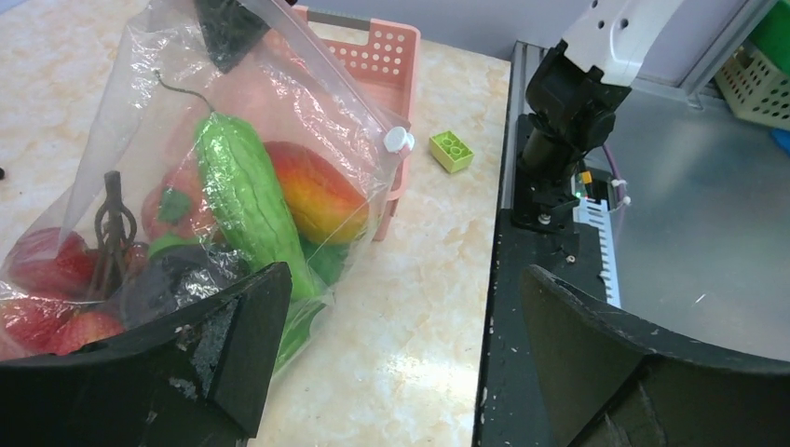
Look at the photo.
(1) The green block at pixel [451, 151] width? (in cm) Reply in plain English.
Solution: Approximately 5.5 centimeters.
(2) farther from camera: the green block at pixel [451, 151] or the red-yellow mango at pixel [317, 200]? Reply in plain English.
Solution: The green block is further.
